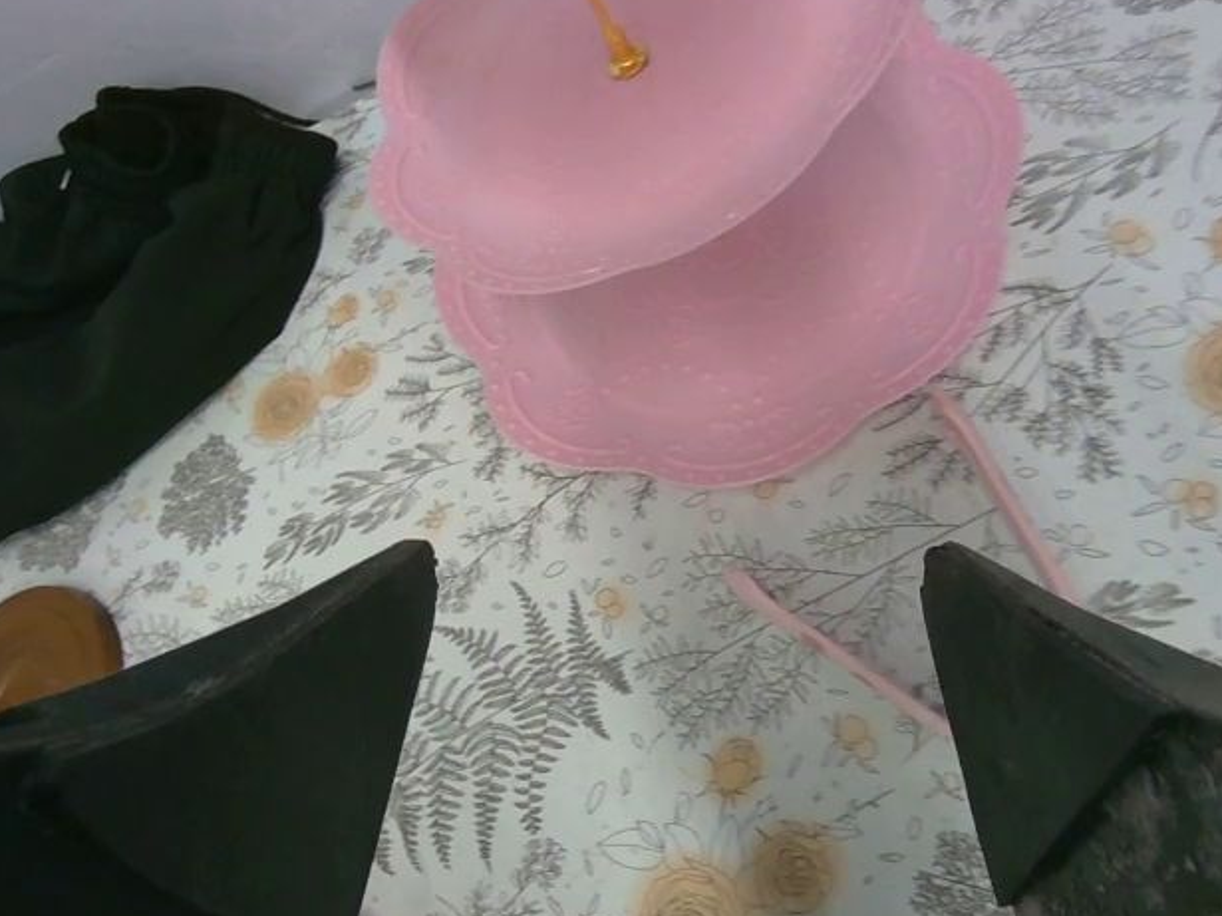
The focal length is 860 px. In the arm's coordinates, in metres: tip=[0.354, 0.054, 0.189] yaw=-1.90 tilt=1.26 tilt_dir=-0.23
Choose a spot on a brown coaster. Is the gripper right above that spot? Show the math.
Brown coaster: pixel (38, 648)
Going straight down, the gripper lands at: (838, 685)
Error right in the picture ≈ -0.391 m
Error up in the picture ≈ 0.030 m
Picture right, in the arm's axes = (cos(yaw), sin(yaw)) = (cos(-1.90), sin(-1.90)) = (-0.323, -0.946)
Picture up, in the arm's axes = (-sin(yaw), cos(yaw)) = (0.946, -0.323)
Move = error right × picture right + error up × picture up = -0.391 × (-0.323, -0.946) + 0.030 × (0.946, -0.323) = (0.155, 0.360) m
New position = tip + move = (0.354, 0.054) + (0.155, 0.360) = (0.509, 0.414) m
Length of the move = √(0.155² + 0.360²) = 0.392 m
Lined up (within 0.02 m)? 0.392 ≥ 0.02, so no
